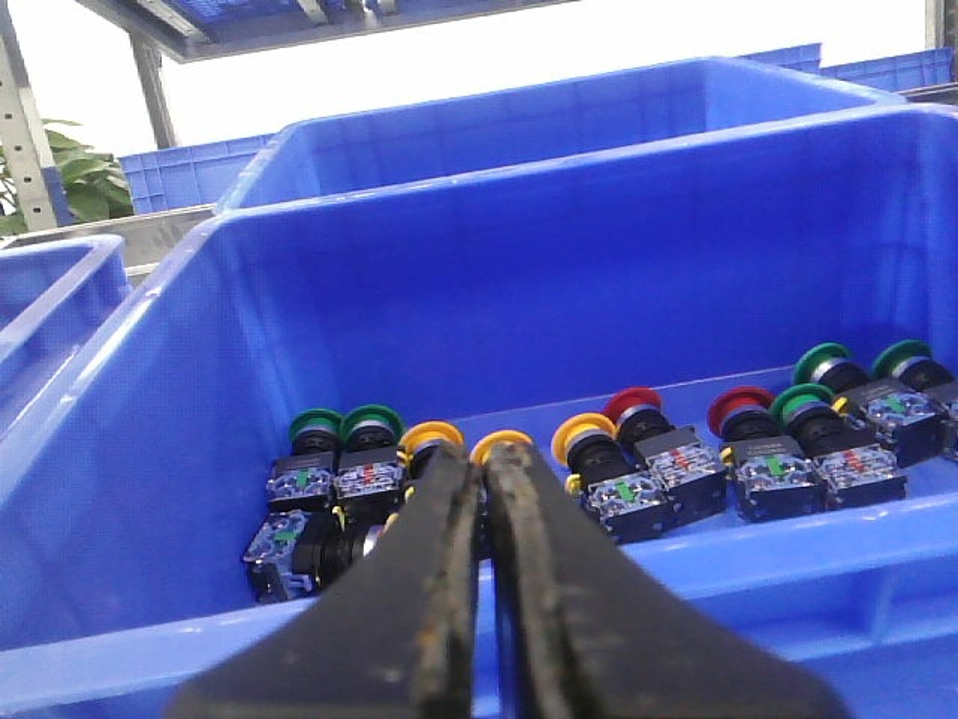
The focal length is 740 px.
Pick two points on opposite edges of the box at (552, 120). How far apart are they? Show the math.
Real size: about 42.3 cm
Edge pixels: (246, 170), (821, 78)
Size in pixels = sqrt((821 - 246)^2 + (170 - 78)^2) = 582 px
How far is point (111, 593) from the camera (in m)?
0.235
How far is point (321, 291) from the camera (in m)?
0.429
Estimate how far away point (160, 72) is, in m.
1.701
